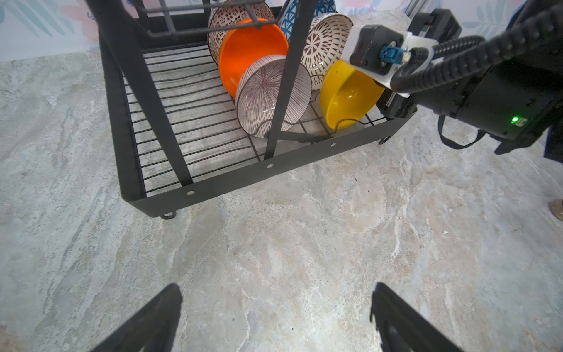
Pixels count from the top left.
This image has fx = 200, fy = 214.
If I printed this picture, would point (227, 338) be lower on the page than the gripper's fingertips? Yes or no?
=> Yes.
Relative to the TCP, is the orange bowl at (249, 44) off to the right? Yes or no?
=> no
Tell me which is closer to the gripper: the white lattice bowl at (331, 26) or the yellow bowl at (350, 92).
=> The yellow bowl sits closer.
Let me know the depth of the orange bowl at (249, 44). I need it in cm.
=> It's about 29.4cm away.
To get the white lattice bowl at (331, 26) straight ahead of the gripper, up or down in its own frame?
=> Move the gripper up.
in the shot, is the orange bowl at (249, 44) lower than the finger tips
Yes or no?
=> No.
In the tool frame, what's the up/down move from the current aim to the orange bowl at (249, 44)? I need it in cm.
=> Jog 12.5cm up.
